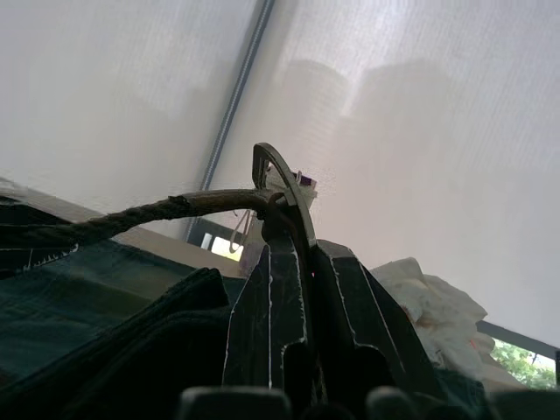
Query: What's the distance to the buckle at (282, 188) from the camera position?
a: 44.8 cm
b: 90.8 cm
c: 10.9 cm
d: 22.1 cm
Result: c
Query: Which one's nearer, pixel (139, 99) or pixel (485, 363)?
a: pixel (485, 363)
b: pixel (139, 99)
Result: a
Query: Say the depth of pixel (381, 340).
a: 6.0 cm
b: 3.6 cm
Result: a
